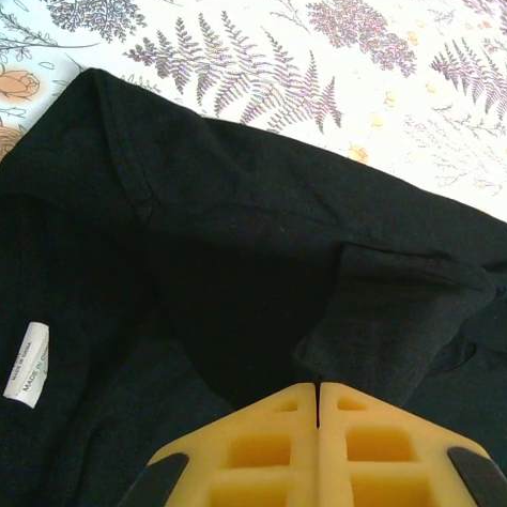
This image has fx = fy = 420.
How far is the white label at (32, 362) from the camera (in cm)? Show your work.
Physical span ≈ 3.2 cm
Edges: (19, 400), (46, 325)
Apparent span = √((46 − 19)² + (400 − 325)²) = 80 px
Depth = focal length × physical span / apparent span = 420 × 3.2 / 80 = 16.8 cm
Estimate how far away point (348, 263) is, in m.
0.252
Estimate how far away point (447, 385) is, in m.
0.284
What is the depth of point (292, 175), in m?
0.252
